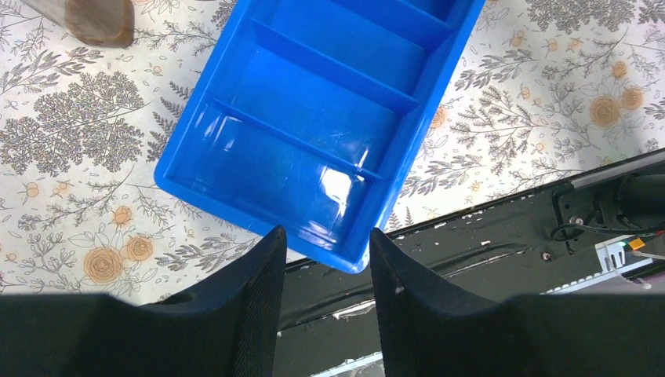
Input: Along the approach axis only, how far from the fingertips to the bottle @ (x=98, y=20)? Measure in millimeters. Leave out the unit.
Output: 250
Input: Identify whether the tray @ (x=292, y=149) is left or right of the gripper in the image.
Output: left
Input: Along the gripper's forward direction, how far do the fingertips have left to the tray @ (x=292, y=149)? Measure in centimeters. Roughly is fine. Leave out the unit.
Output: 20
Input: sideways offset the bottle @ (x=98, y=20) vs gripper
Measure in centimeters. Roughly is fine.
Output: left by 22
